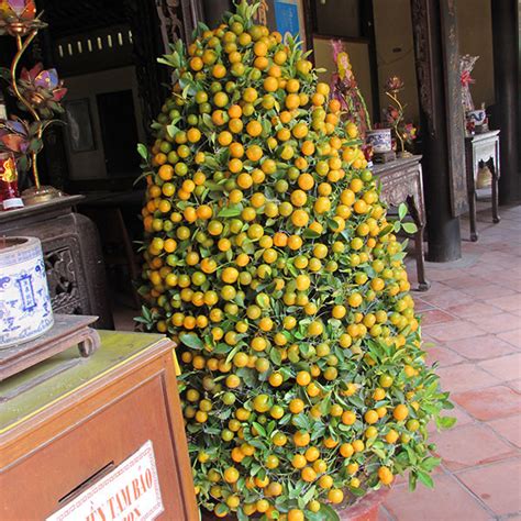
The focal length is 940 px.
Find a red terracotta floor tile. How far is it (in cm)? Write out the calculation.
Position in the image: (470, 446)
Edge pixels: (436, 446), (517, 451)
Size in the image = √((517 − 436)² + (451 − 446)²) = 81 px
Real size ≈ 35.0 cm
Distance from the camera = focal length × real size ÷ size in the image = 940 × 35.0 ÷ 81 = 406.2 cm
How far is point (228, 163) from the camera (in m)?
3.260
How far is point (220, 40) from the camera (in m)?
3.331
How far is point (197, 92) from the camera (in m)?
3.307
